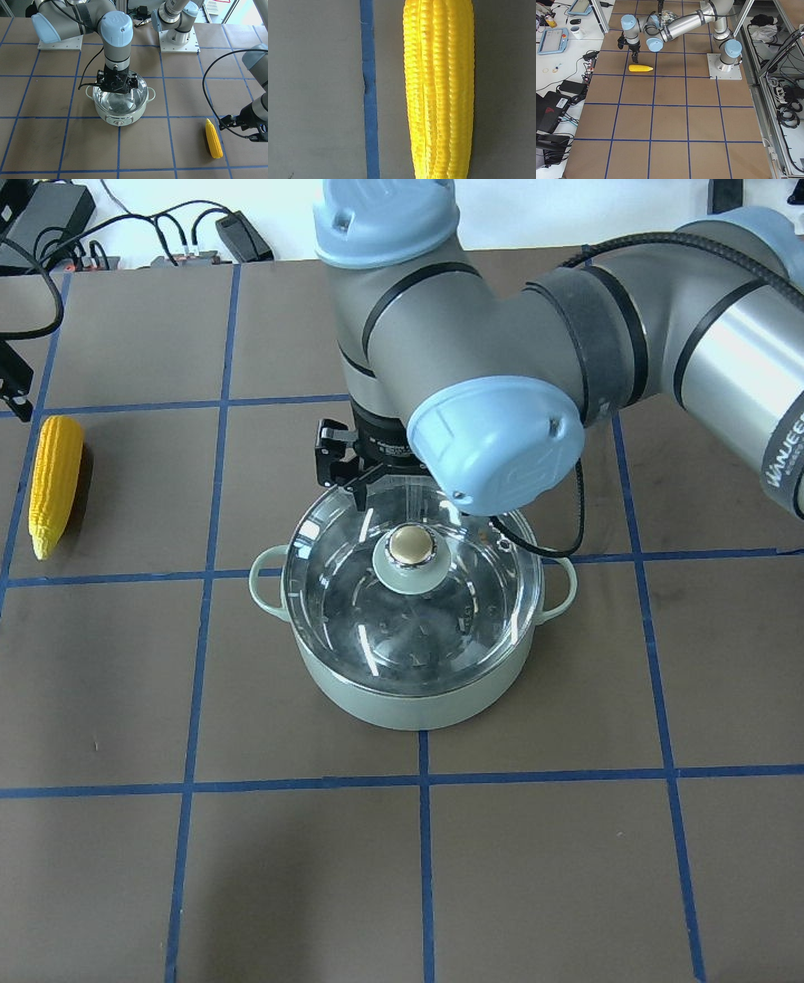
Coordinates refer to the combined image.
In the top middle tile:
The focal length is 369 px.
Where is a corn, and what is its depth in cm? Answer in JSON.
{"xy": [439, 106], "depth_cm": 25.4}
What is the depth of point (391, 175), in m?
0.305
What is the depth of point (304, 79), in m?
0.290
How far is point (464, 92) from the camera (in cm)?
25.7
